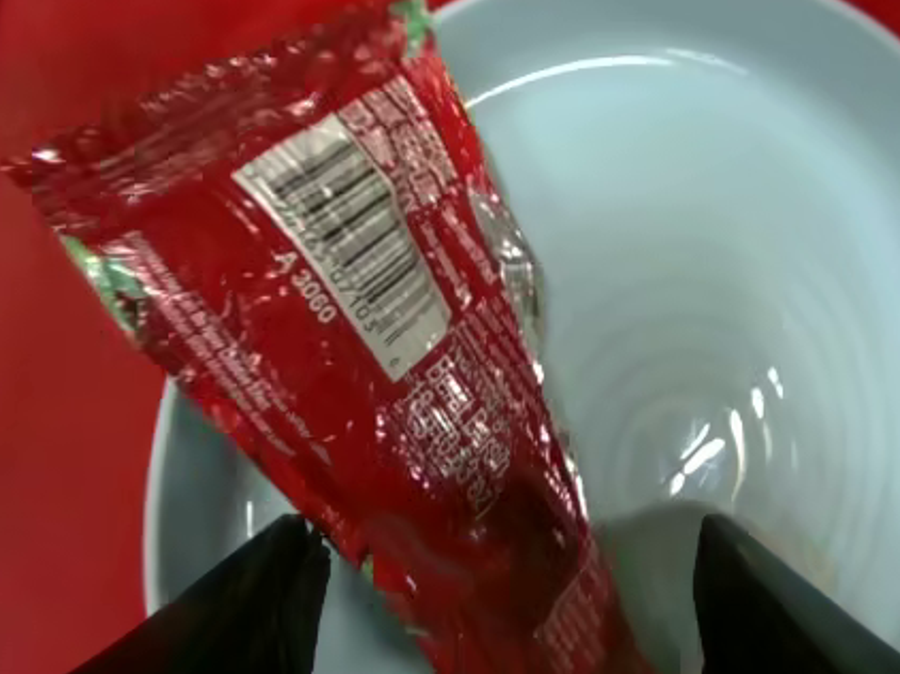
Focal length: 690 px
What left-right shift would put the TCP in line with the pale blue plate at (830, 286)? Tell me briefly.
Probably 3 inches right.
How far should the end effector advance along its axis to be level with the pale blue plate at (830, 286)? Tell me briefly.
Looks like 3 inches.
